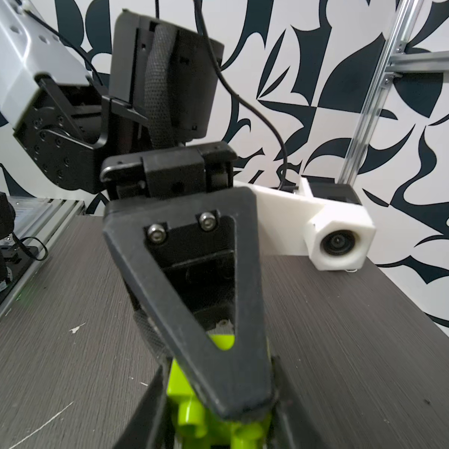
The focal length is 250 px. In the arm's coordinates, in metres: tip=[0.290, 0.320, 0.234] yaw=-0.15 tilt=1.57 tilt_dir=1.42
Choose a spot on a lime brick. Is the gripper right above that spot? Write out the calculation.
Lime brick: pixel (186, 411)
Going straight down, the gripper lands at: (228, 370)
Gap right in the picture: about -0.013 m
Gap up in the picture: about -0.022 m
Picture right, in the arm's axes = (cos(yaw), sin(yaw)) = (cos(-0.15), sin(-0.15)) = (0.989, -0.149)
Picture up, in the arm's axes = (-sin(yaw), cos(yaw)) = (0.149, 0.989)
Move = gap right * picture right + gap up * picture up = -0.013 * (0.989, -0.149) + (-0.022) * (0.149, 0.989) = (-0.016, -0.020) m
New position = tip + move = (0.290, 0.320) + (-0.016, -0.020) = (0.274, 0.300) m
Length of the move = sqrt((-0.016)^2 + (-0.020)^2) = 0.026 m
Lined up (within 0.02 m)? 0.026 >= 0.02, so no
